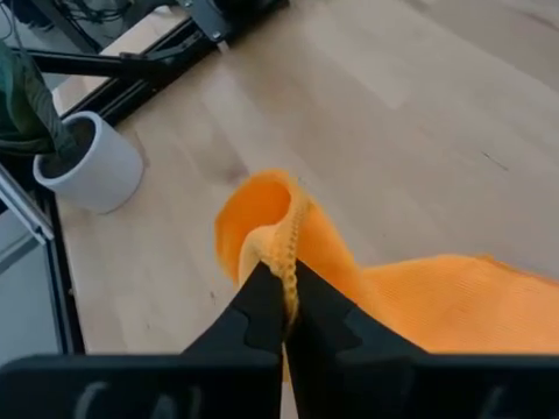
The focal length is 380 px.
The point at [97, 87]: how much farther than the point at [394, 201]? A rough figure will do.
Around 0.18 m deeper.

